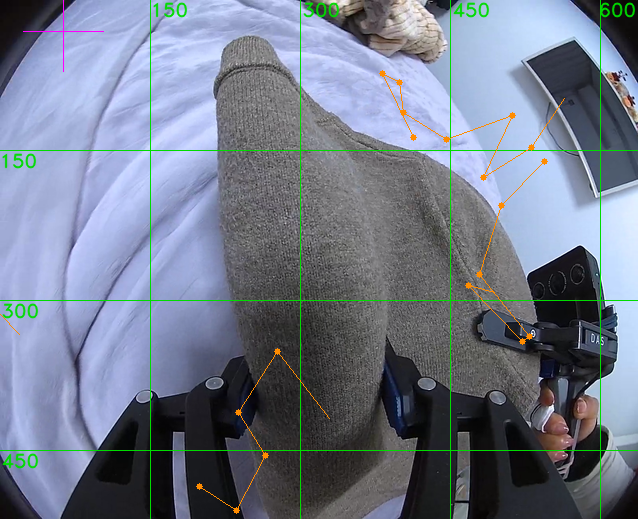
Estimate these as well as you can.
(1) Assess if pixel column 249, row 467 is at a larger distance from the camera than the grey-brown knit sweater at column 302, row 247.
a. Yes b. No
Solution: a
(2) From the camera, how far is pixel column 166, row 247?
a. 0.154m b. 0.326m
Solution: a
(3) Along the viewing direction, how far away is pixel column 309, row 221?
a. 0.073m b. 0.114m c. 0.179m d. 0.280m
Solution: a
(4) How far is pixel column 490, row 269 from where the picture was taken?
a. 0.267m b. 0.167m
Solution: b
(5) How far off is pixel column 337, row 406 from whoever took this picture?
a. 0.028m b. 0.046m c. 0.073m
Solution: c
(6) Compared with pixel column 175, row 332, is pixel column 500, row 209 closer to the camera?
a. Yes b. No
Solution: b
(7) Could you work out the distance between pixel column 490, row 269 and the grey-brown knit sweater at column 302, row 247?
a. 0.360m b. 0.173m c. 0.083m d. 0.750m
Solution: b
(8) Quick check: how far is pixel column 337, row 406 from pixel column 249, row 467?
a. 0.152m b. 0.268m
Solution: a
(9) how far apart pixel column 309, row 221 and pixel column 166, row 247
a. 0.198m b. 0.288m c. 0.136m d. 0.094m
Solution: c
